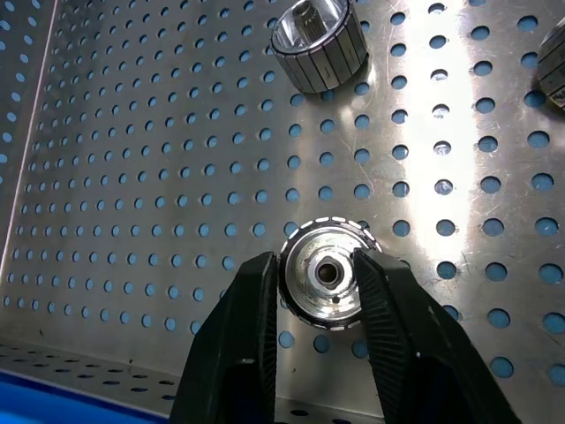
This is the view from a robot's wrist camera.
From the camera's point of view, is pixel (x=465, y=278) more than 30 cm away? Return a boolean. false
